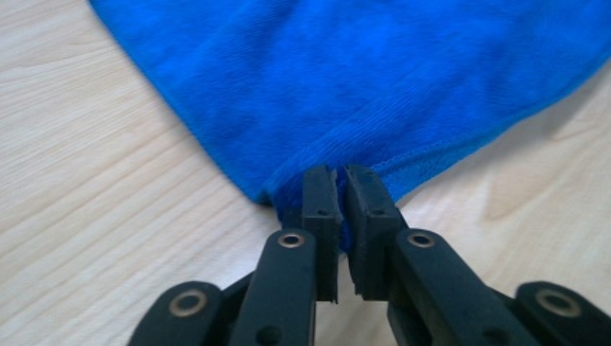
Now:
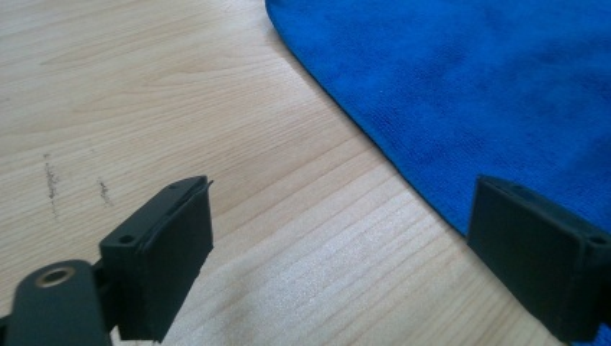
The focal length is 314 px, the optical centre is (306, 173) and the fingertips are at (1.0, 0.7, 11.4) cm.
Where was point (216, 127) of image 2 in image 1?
[47, 123]
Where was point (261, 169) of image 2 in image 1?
[87, 161]
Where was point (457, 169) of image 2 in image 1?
[264, 137]
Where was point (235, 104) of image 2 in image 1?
[73, 95]
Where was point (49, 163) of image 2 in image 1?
out of view
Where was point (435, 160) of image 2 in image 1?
[243, 133]
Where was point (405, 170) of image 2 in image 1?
[211, 147]
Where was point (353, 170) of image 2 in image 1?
[176, 155]
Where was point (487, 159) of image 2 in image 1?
[297, 118]
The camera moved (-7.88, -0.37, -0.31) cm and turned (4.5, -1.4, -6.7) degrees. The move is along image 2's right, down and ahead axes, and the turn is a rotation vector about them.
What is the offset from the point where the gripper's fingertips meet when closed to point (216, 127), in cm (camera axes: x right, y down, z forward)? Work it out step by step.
In image 1: (47, 123)
Lens distortion: small
Corrected for the turn = (47, 123) rotated by (-4.5, 1.4, 6.7) degrees = (69, 120)
Parallax in x = 69 - 216 = -147 px
Pixels from centre = 69 - 306 = -237 px
Depth = (focal length * move right - pixels from centre * move ahead) / parallax = (314 * (-7.88) - (-237) * (-0.31)) / (-147) = (-2474.32 - 73.47) / (-147) = -2547.79 / (-147) = 17.3 cm
Right of the camera = (x - centre x) * depth / focal length = (216 - 306) * 17.3 / 314 = -5.0 cm
Down from the camera = (y - centre y) * depth / focal length = (127 - 173) * 17.3 / 314 = -2.5 cm
From the fingertips = (right, down, depth) - fingertips = (-5.0, -2.5, 17.3) - (1.0, 0.7, 11.4) = (-6.0, -3.2, 5.9) cm
Would the fingertips close on that exact spot? no
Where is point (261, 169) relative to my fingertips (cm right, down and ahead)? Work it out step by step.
In image 1: (87, 161)
Lens distortion: small
Corrected for the turn = (87, 161) rotated by (-4.5, 1.4, 6.7) degrees = (100, 161)
Parallax in x = 100 - 261 = -161 px
Pixels from centre = 100 - 306 = -206 px
Depth = (focal length * move right - pixels from centre * move ahead) / parallax = (314 * (-7.88) - (-206) * (-0.31)) / (-161) = (-2474.32 - 63.86) / (-161) = -2538.18 / (-161) = 15.8 cm
Right of the camera = (x - centre x) * depth / focal length = (261 - 306) * 15.8 / 314 = -2.3 cm
Down from the camera = (y - centre y) * depth / focal length = (169 - 173) * 15.8 / 314 = -0.2 cm
From the fingertips = (right, down, depth) - fingertips = (-2.3, -0.2, 15.8) - (1.0, 0.7, 11.4) = (-3.3, -0.9, 4.4) cm
Would the fingertips close on that exact spot? no
